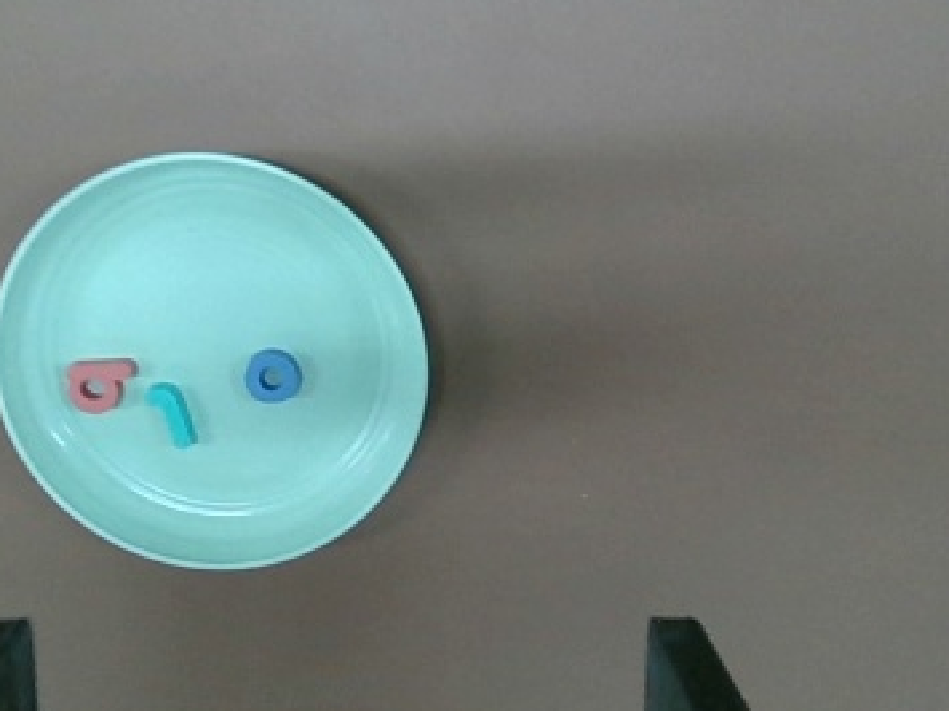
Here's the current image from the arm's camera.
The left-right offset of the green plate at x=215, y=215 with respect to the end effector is 8 centimeters to the left.
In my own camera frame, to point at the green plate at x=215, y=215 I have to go up.
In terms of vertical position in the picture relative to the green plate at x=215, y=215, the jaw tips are further down.
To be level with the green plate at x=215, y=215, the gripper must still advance 31 centimeters.
